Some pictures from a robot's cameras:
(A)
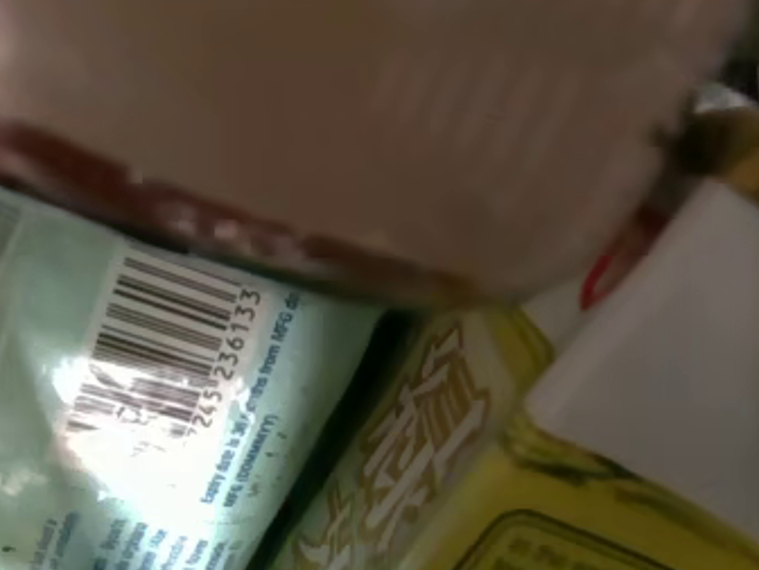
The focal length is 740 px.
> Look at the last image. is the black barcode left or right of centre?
left
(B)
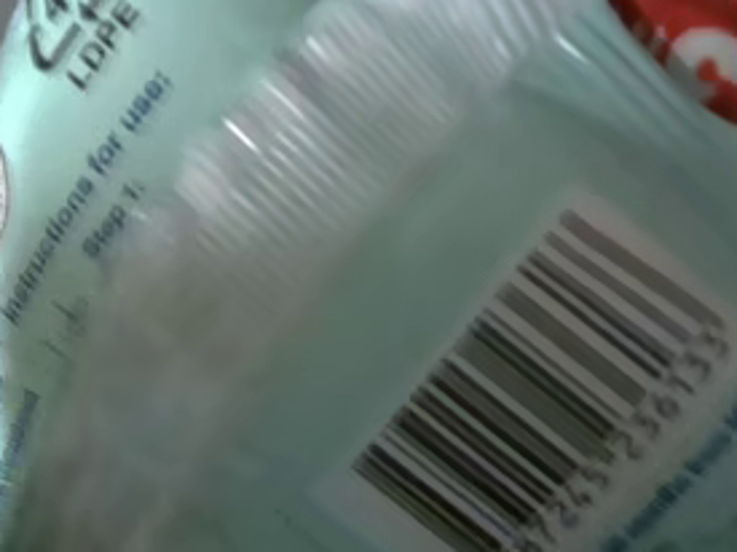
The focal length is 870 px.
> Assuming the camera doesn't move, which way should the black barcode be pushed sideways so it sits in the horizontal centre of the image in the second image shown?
left
